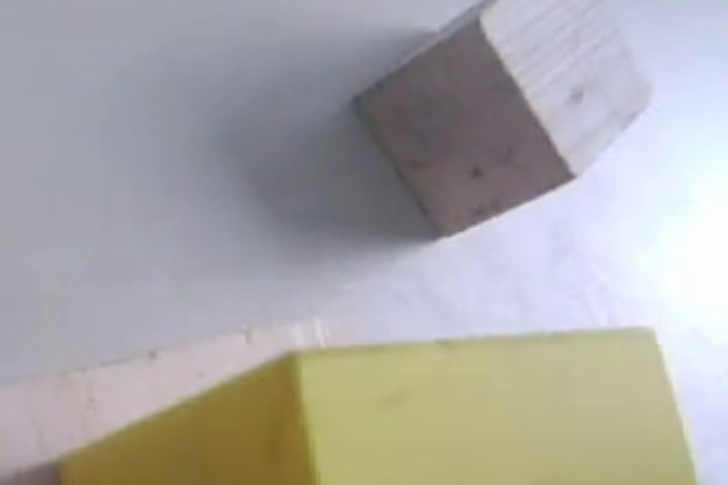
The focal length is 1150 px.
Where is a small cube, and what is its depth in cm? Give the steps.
Pixel: (527, 85)
Endpoints: (403, 174), (616, 30)
Apparent size = sqrt((616 - 403)^2 + (174 - 30)^2) = 257 px
True size ≈ 6.8 cm
Depth = focal length * true size / apparent size = 1150 * 6.8 / 257 = 30.4 cm
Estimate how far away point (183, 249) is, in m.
0.285
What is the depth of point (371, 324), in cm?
31.2
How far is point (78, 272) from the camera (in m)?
0.267
